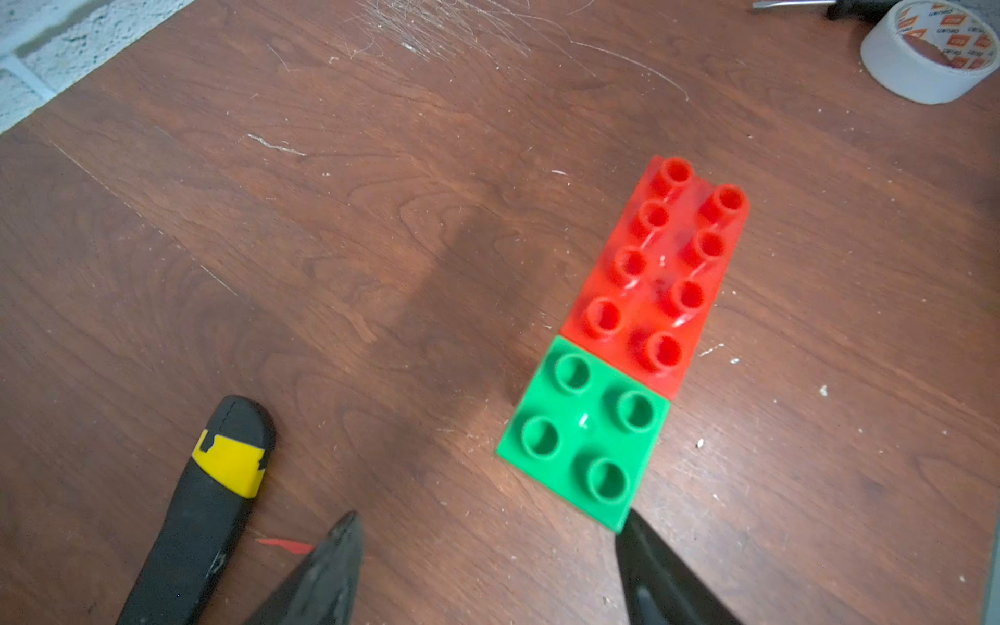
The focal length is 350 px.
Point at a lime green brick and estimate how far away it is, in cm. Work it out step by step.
Location: (581, 435)
Opposite edges: (524, 396), (645, 468)
Size in the image = √((645 − 524)² + (468 − 396)²) = 141 px
Physical size ≈ 3.1 cm
Depth = focal length × physical size / size in the image = 350 × 3.1 / 141 = 7.7 cm
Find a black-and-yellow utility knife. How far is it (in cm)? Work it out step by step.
Location: (227, 463)
Opposite edges: (169, 505), (238, 536)
Size in the image = √((238 − 169)² + (536 − 505)²) = 76 px
Physical size ≈ 3.9 cm
Depth = focal length × physical size / size in the image = 350 × 3.9 / 76 = 18.0 cm
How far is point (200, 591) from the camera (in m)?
0.17
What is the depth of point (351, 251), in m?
0.25
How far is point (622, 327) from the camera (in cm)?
8.8
